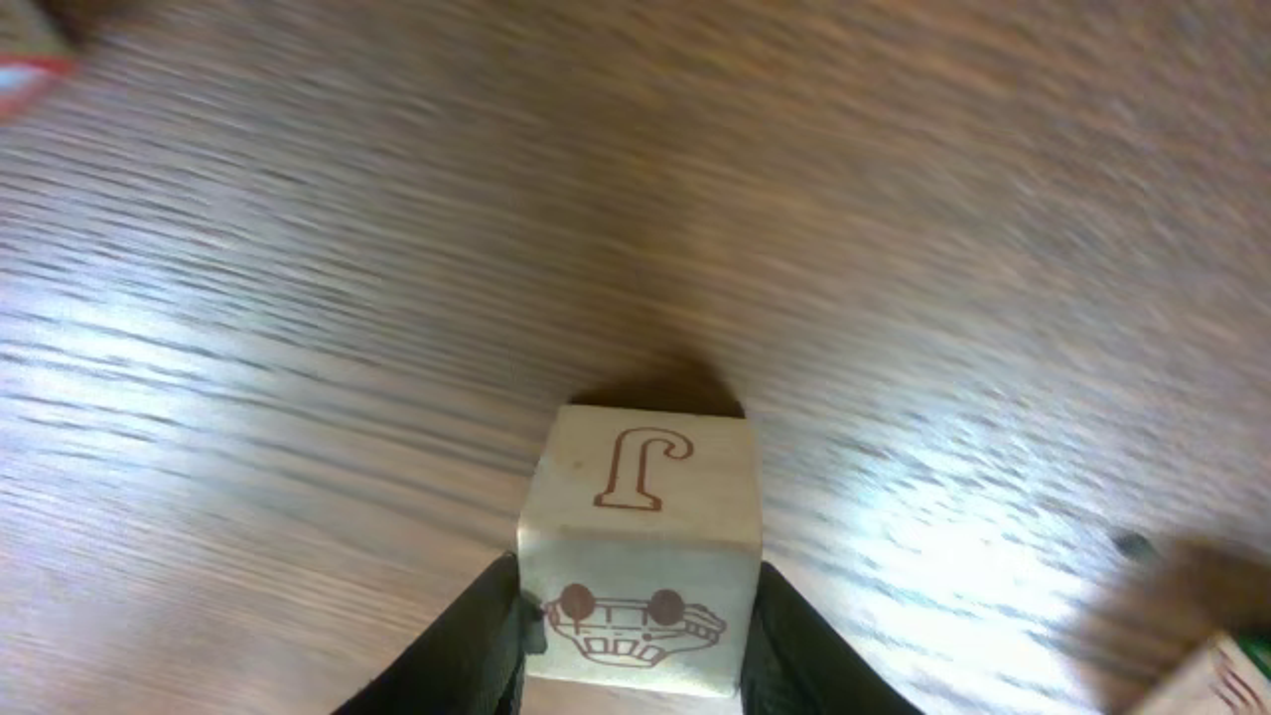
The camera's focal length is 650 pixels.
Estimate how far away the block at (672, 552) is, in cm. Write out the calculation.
True span ≈ 2.9 cm
Edge pixels: (519, 539), (759, 560)
Span in the image = √((759 − 519)² + (560 − 539)²) = 241 px
Distance = focal length × true span / span in the image = 650 × 2.9 / 241 = 7.8 cm
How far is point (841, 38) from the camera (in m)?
0.079
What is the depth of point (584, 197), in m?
0.091
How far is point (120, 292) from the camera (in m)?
0.104
